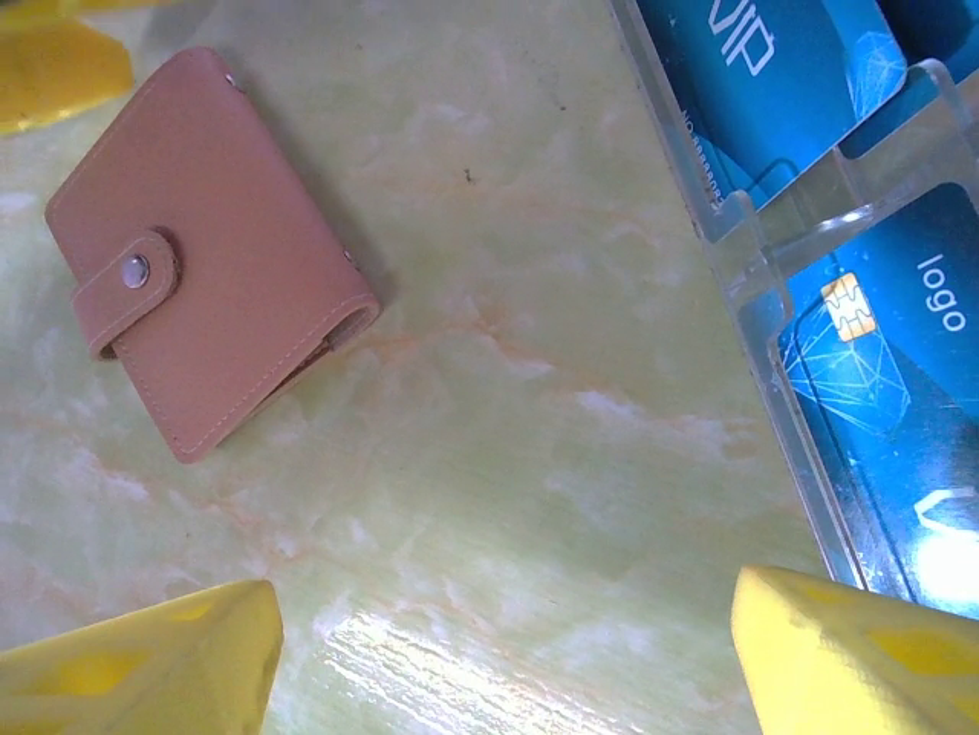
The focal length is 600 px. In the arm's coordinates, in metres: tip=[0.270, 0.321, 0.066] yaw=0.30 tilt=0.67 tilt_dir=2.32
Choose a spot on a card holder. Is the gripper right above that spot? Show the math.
Card holder: at (219, 284)
Going straight down, the gripper lands at: (577, 553)
Error right in the image ≈ -0.094 m
Error up in the image ≈ 0.073 m
Image right, in the arm's axes = (cos(yaw), sin(yaw)) = (cos(0.30), sin(0.30)) = (0.955, 0.296)
Image up, in the arm's axes = (-sin(yaw), cos(yaw)) = (-0.296, 0.955)
Move = error right × image right + error up × image up = -0.094 × (0.955, 0.296) + 0.073 × (-0.296, 0.955) = (-0.111, 0.042) m
New position = tip + move = (0.270, 0.321) + (-0.111, 0.042) = (0.159, 0.363) m
Distance to move = √((-0.111)² + 0.042²) = 0.119 m
Lined up (within 0.02 m)? 0.119 ≥ 0.02, so no
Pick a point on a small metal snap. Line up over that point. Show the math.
Small metal snap: at (138, 267)
Going straight down, the gripper lands at: (577, 553)
Error right in the image ≈ -0.119 m
Error up in the image ≈ 0.080 m
Image right, in the arm's axes = (cos(yaw), sin(yaw)) = (cos(0.30), sin(0.30)) = (0.955, 0.296)
Image up, in the arm's axes = (-sin(yaw), cos(yaw)) = (-0.296, 0.955)
Move = error right × image right + error up × image up = -0.119 × (0.955, 0.296) + 0.080 × (-0.296, 0.955) = (-0.137, 0.041) m
New position = tip + move = (0.270, 0.321) + (-0.137, 0.041) = (0.133, 0.362) m
Distance to move = √((-0.137)² + 0.041²) = 0.143 m
Lined up to begin with (within 0.02 m)? 0.143 ≥ 0.02, so no
